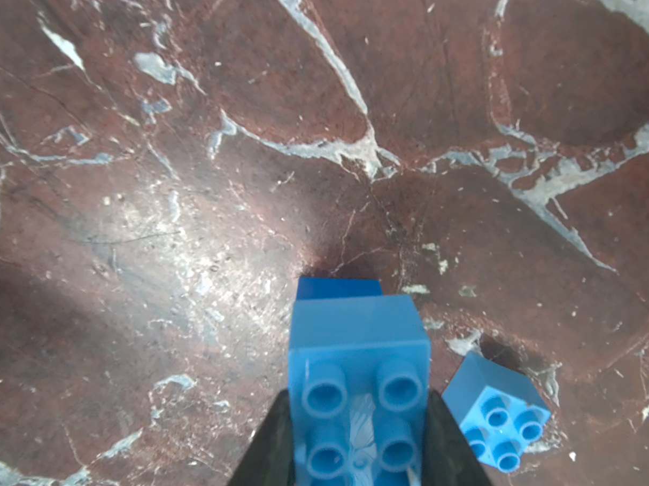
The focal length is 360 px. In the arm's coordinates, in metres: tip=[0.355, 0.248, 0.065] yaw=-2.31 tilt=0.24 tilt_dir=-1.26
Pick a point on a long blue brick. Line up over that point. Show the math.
Long blue brick: pixel (351, 326)
Spot straight below the gripper: (358, 408)
Error right in the image ~ -0.002 m
Error up in the image ~ 0.026 m
Image right, in the arm's axes = (cos(yaw), sin(yaw)) = (cos(-2.31), sin(-2.31)) = (-0.674, -0.739)
Image up, in the arm's axes = (-sin(yaw), cos(yaw)) = (0.739, -0.674)
Move = error right * image right + error up * image up = -0.002 * (-0.674, -0.739) + 0.026 * (0.739, -0.674) = (0.021, -0.016) m
Target = tip + move = (0.355, 0.248) + (0.021, -0.016) = (0.376, 0.232) m
Distance to move = sqrt(0.021**2 + (-0.016)**2) = 0.026 m
Already lined up (within 0.02 m)? 0.026 >= 0.02, so no
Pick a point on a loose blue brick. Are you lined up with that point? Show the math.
Loose blue brick: pixel (489, 387)
Spot straight below the gripper: (358, 408)
Error right in the image ~ 0.055 m
Error up in the image ~ -0.027 m (measured in the arm's xy plane; from this camera angle, the point appears above the landing spot)
Image right, in the arm's axes = (cos(yaw), sin(yaw)) = (cos(-2.31), sin(-2.31)) = (-0.674, -0.739)
Image up, in the arm's axes = (-sin(yaw), cos(yaw)) = (0.739, -0.674)
Move = error right * image right + error up * image up = 0.055 * (-0.674, -0.739) + (-0.027) * (0.739, -0.674) = (-0.057, -0.022) m
Target = tip + move = (0.355, 0.248) + (-0.057, -0.022) = (0.298, 0.226) m
Distance to move = sqrt((-0.057)**2 + (-0.022)**2) = 0.061 m
Lined up (within 0.02 m)? 0.061 >= 0.02, so no
